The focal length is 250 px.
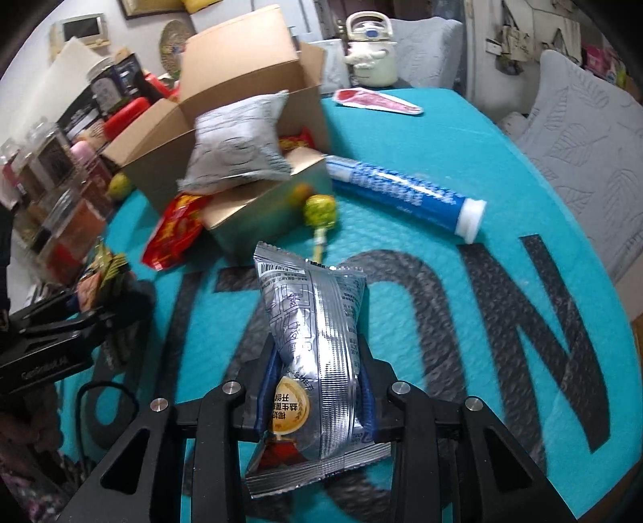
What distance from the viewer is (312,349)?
0.295 feet

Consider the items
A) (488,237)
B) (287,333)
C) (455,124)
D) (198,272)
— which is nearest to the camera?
(287,333)

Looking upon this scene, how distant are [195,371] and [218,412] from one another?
0.100 m

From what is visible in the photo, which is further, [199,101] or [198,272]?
[199,101]

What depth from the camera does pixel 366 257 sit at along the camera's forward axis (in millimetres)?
168

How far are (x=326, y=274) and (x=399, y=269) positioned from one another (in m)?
0.064

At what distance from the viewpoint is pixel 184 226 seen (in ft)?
0.594

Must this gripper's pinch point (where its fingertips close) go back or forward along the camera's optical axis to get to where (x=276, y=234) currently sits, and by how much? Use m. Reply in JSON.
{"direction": "forward", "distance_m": 0.060}

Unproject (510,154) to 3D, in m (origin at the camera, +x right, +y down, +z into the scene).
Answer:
(0.222, -0.138, 0.193)

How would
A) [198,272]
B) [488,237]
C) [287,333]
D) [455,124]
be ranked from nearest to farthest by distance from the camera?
[287,333]
[488,237]
[198,272]
[455,124]

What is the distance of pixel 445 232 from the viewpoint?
16.5 centimetres

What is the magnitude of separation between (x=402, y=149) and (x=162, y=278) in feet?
0.917

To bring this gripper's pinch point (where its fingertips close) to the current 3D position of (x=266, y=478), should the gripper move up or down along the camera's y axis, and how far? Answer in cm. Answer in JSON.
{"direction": "down", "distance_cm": 4.2}

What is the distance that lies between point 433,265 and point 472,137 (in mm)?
206

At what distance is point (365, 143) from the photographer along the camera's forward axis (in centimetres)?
25.6

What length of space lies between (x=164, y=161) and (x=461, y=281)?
0.291m

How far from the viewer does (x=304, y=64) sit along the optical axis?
10.26 inches

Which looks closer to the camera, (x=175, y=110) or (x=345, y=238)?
(x=345, y=238)

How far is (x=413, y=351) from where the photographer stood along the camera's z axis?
12.6 centimetres

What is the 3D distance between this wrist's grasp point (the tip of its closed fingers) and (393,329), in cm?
4.4

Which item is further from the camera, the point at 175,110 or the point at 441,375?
the point at 175,110

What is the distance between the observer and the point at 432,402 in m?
0.065

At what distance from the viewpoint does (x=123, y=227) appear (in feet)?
0.936

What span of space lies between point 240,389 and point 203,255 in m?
0.159

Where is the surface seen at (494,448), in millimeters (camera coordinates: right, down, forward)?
(54, 53, 46)

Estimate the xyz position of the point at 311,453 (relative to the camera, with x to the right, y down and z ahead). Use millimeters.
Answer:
(-2, 66, 75)

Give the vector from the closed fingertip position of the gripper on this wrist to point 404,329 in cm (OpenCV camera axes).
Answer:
(5.0, -0.5, 0.5)
